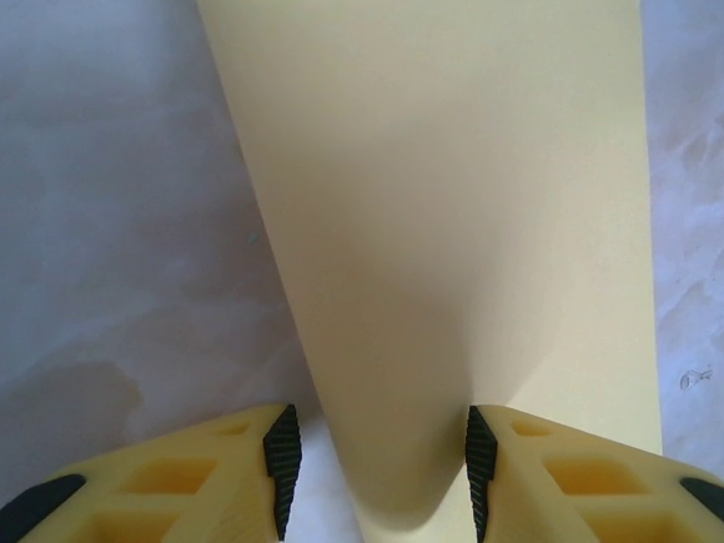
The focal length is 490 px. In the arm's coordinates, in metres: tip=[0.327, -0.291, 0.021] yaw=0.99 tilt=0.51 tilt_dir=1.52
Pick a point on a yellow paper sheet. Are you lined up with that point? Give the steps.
Yellow paper sheet: pixel (437, 99)
Going straight down, the gripper lands at: (369, 412)
Error right in the image ≈ 0.013 m
Error up in the image ≈ 0.060 m
Image right, in the arm's axes = (cos(yaw), sin(yaw)) = (cos(0.99), sin(0.99)) = (0.549, 0.836)
Image up, in the arm's axes = (-sin(yaw), cos(yaw)) = (-0.836, 0.549)
Move = error right × image right + error up × image up = 0.013 × (0.549, 0.836) + 0.060 × (-0.836, 0.549) = (-0.043, 0.044) m
Goal = tip + move = (0.327, -0.291) + (-0.043, 0.044) = (0.284, -0.247) m
Length of the move = √((-0.043)² + 0.044²) = 0.062 m
Lined up (within 0.02 m)? 0.062 ≥ 0.02, so no
